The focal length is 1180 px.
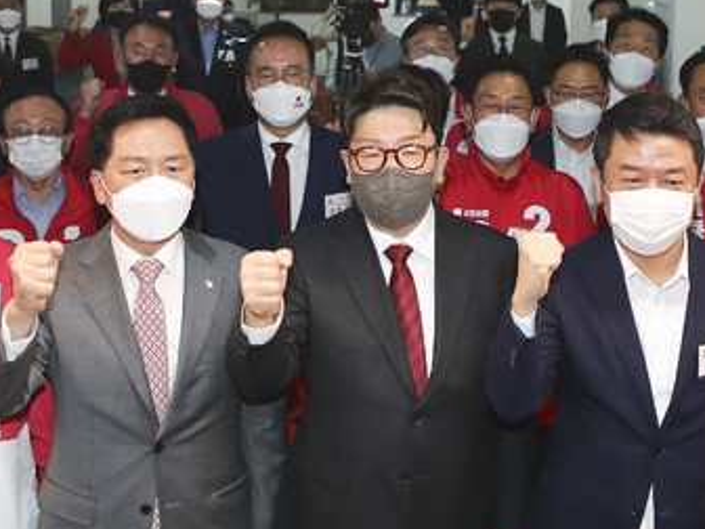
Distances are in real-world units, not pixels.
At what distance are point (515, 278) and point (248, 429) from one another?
68 centimetres

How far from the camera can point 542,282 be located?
2309 millimetres

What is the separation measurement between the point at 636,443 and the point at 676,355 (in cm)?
21

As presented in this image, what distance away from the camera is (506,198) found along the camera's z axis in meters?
3.89

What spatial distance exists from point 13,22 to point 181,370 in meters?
7.10

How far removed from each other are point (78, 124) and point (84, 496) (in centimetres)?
301

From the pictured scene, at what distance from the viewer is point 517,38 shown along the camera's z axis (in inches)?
311

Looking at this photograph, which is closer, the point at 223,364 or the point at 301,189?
the point at 223,364

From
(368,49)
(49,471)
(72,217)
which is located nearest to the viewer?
(49,471)

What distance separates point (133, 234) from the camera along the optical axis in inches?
98.4

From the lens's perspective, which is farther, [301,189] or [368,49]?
[368,49]

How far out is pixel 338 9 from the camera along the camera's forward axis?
694cm

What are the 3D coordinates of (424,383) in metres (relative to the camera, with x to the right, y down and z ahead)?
(0.15, 0.25, 2.53)

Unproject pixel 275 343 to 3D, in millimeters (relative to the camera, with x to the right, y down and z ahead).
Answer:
(-153, 157, 2357)

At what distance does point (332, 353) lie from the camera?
2.53 m

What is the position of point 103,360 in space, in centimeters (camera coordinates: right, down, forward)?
(-51, 20, 242)

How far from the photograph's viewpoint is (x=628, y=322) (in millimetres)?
2497

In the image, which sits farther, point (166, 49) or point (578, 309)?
point (166, 49)

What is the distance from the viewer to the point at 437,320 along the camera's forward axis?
100 inches

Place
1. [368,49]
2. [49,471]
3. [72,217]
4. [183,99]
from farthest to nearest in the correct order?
1. [368,49]
2. [183,99]
3. [72,217]
4. [49,471]

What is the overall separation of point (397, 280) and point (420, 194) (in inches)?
7.6

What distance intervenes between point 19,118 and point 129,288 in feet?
5.45

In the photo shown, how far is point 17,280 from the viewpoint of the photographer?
222 cm
